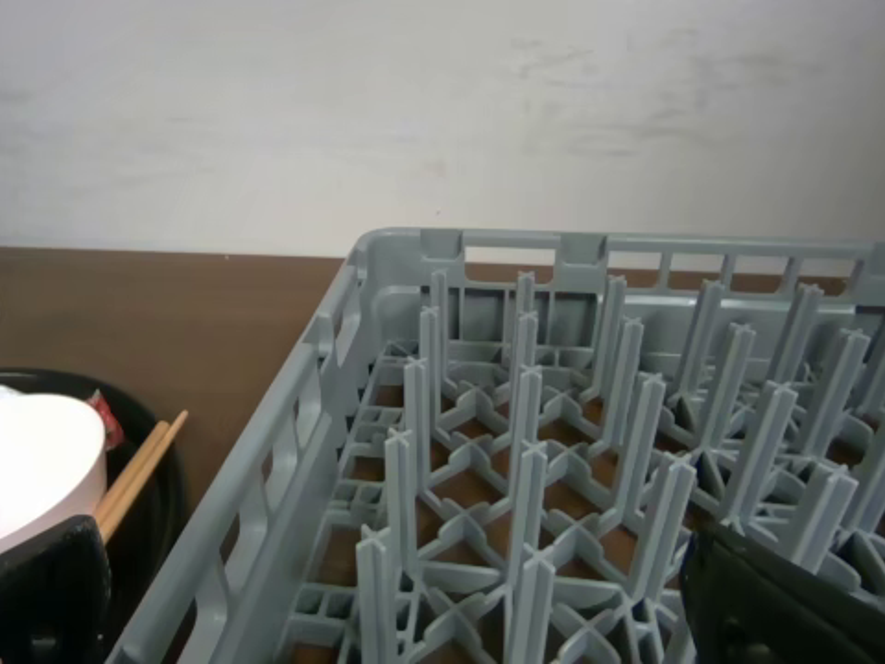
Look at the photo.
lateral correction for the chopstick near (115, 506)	left
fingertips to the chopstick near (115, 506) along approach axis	167mm
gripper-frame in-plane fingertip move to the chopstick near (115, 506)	left 140mm, then down 138mm
